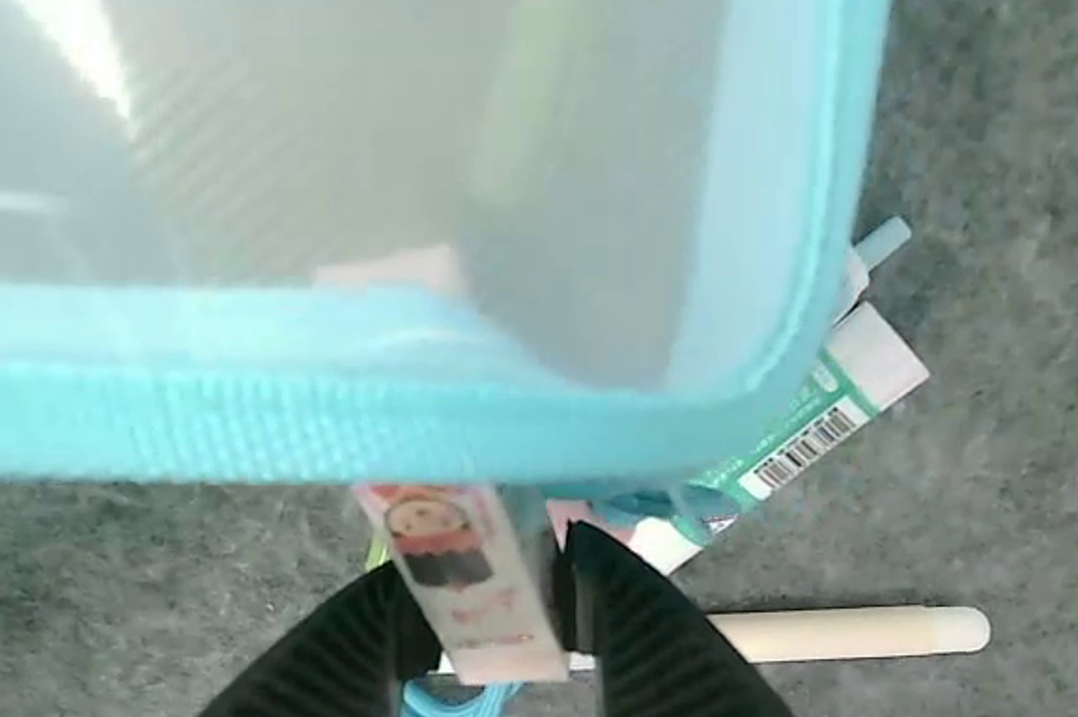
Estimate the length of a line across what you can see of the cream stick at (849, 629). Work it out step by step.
Actual span ~ 1.3 cm
Opposite edges: (849, 609), (851, 658)
Span in the image = sqrt((851 - 849)**2 + (658 - 609)**2) = 49 px
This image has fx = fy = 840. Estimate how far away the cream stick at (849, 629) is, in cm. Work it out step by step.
Depth = focal length * actual span / span in the image = 840 * 1.3 / 49 = 22.3 cm
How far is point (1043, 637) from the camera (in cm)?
21.1
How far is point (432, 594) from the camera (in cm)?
11.2
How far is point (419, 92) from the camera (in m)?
0.156
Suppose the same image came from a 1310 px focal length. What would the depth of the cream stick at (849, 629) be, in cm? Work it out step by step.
Depth = focal length * actual span / span in the image = 1310 * 1.3 / 49 = 34.8 cm
